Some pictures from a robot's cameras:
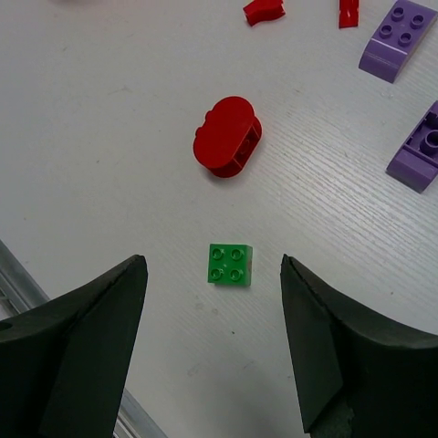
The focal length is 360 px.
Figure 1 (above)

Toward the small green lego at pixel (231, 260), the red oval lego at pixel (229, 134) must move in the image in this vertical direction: down.
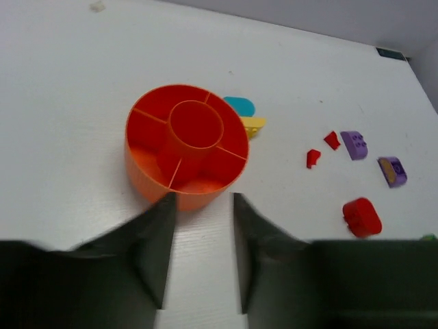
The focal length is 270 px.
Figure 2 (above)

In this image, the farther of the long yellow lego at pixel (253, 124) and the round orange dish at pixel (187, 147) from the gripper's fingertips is the long yellow lego.
